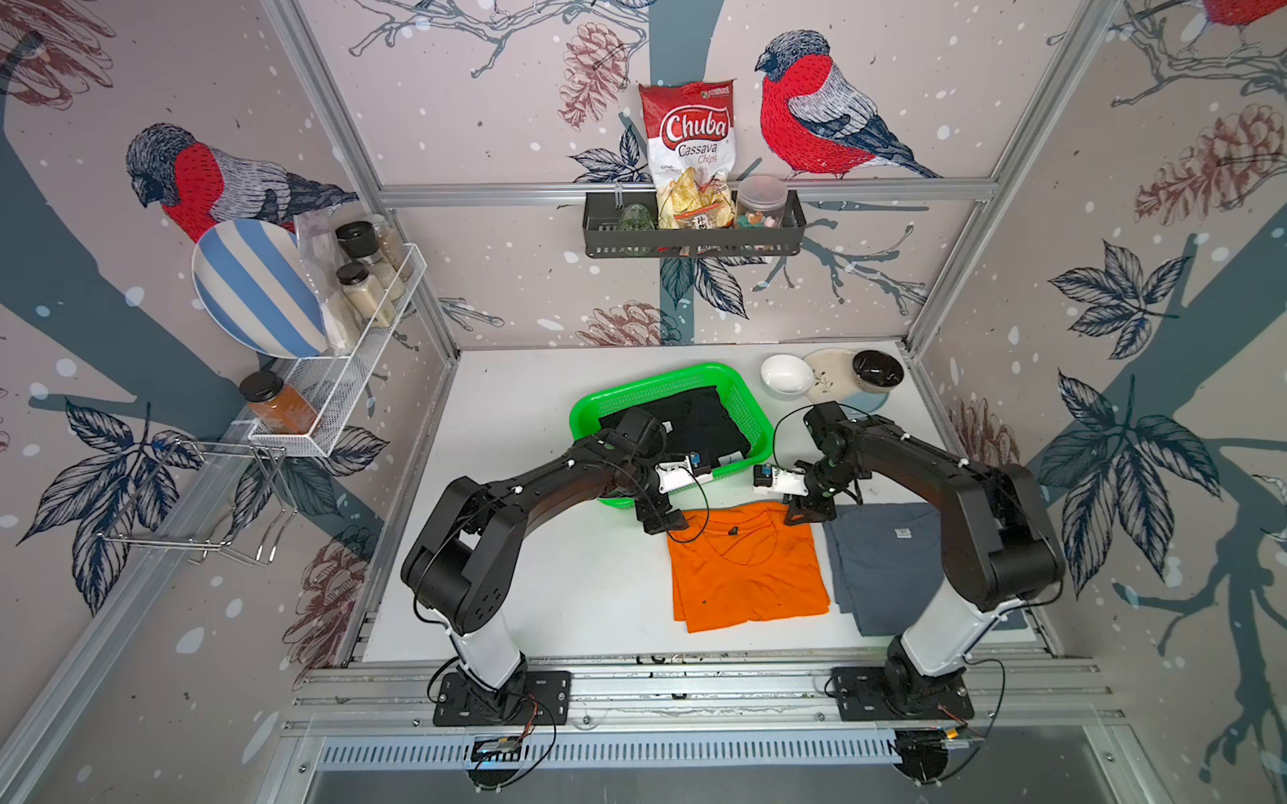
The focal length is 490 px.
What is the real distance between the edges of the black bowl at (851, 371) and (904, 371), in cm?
12.6
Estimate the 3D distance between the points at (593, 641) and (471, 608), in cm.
41.3
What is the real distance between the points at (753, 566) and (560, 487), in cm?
46.4
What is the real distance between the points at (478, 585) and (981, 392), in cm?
106.0
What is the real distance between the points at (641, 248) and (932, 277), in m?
0.720
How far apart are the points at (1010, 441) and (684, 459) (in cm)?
66.3
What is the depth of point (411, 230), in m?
1.017
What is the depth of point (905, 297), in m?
1.212
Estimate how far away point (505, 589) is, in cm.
50.3
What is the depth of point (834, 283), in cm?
118.4
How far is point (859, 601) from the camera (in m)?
0.825
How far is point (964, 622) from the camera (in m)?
0.541
